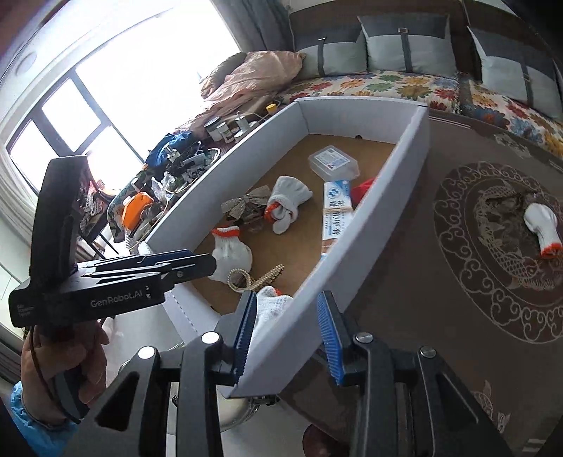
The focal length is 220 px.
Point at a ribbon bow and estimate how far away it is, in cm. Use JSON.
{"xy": [235, 207], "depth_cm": 35.6}
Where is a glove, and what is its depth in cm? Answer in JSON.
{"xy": [290, 192], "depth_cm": 34.7}
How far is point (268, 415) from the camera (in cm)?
59.7
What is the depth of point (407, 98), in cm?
63.9
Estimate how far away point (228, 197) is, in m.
0.430
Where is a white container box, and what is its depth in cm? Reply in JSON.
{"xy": [393, 121], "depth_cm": 33.4}
